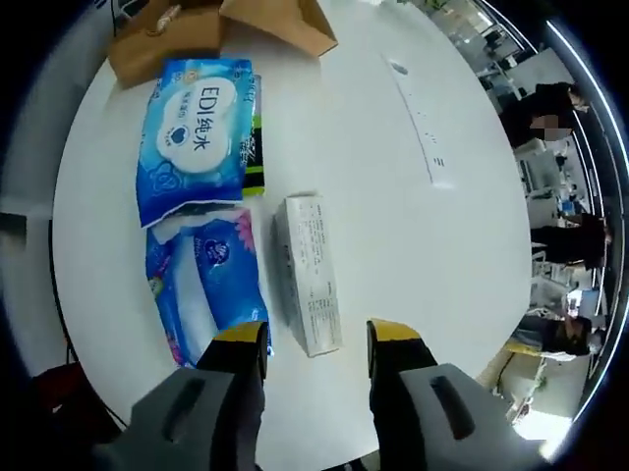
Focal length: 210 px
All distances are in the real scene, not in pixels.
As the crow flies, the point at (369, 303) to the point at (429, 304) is 104 mm.
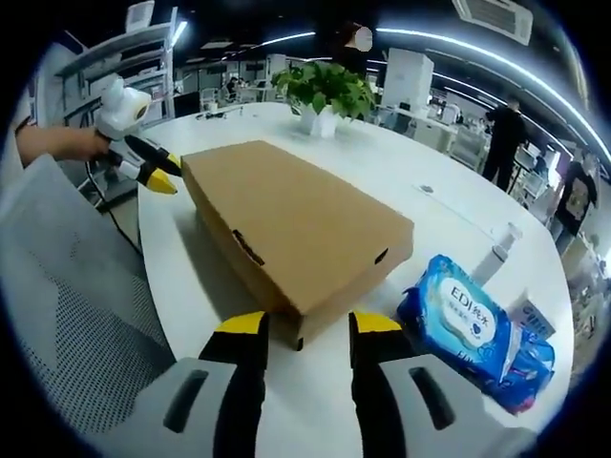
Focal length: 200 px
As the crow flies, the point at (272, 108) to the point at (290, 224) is 1414 mm.
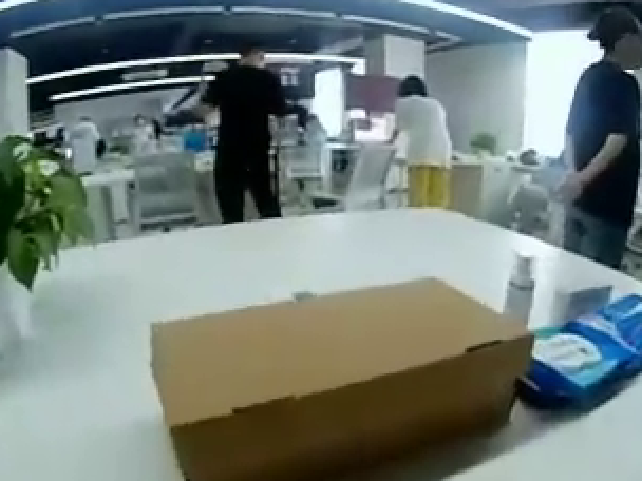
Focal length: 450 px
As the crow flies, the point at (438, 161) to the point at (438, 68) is 3931 mm.
